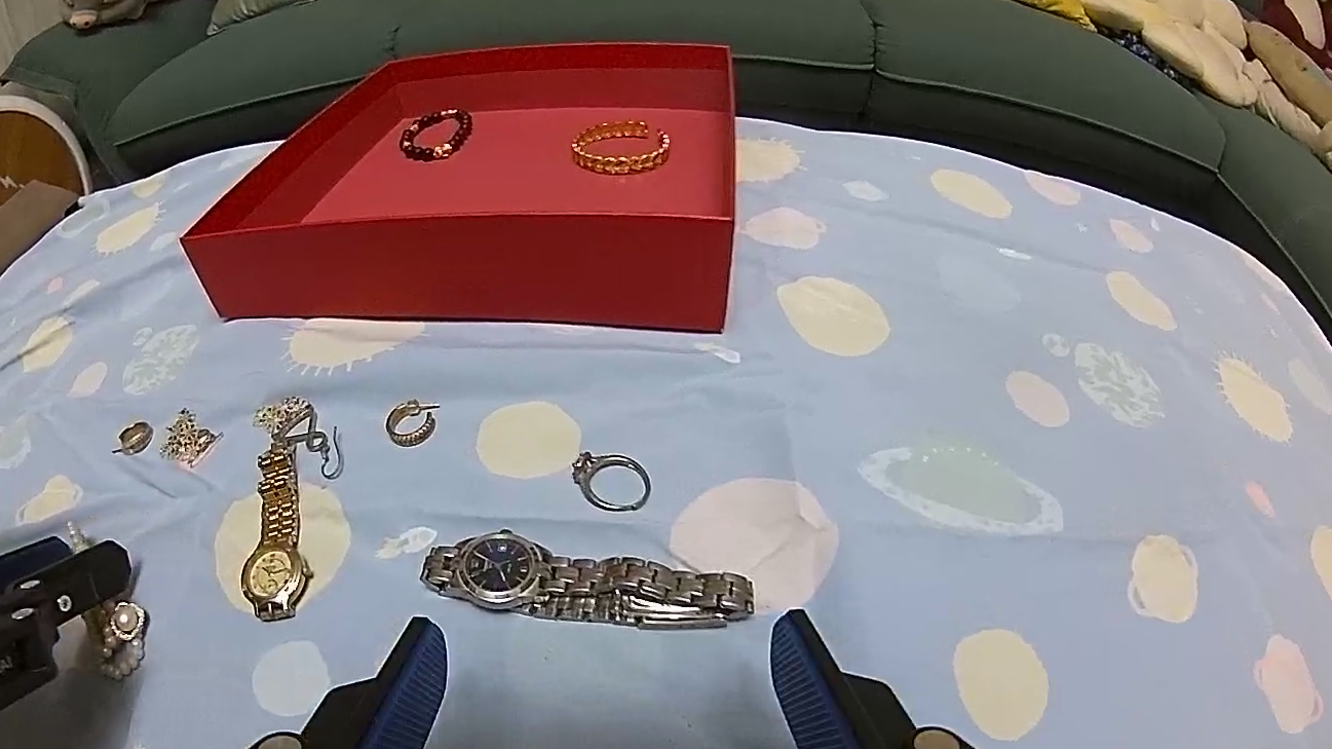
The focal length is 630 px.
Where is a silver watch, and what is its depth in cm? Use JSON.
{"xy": [498, 570], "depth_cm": 17.3}
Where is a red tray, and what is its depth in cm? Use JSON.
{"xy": [338, 227], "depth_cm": 21.4}
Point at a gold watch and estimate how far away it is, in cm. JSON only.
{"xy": [275, 575], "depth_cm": 17.4}
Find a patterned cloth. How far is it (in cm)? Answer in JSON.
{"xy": [1063, 473], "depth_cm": 18.1}
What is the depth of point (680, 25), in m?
0.714
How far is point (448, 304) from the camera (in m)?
0.239
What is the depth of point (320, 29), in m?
0.814
